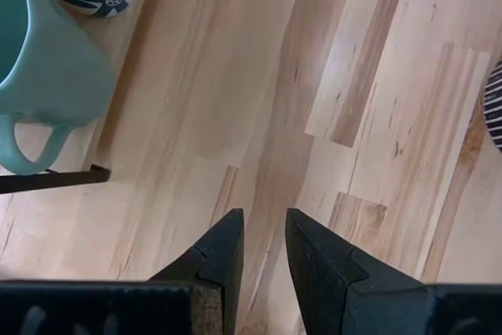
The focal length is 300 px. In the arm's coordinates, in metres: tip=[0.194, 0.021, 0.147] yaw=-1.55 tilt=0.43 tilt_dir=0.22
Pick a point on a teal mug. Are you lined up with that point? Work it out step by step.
Teal mug: pixel (27, 71)
Spot straight below the gripper: (269, 205)
Offset right in the picture ≈ -0.117 m
Offset up in the picture ≈ 0.069 m
Picture right, in the arm's axes = (cos(yaw), sin(yaw)) = (cos(-1.55), sin(-1.55)) = (0.021, -1.000)
Picture up, in the arm's axes = (-sin(yaw), cos(yaw)) = (1.000, 0.021)
Move = offset right × picture right + offset up × picture up = -0.117 × (0.021, -1.000) + 0.069 × (1.000, 0.021) = (0.067, 0.118) m
Target = tip + move = (0.194, 0.021) + (0.067, 0.118) = (0.261, 0.139) m
Length of the move = √(0.067² + 0.118²) = 0.136 m
Lined up (within 0.02 m)? 0.136 ≥ 0.02, so no
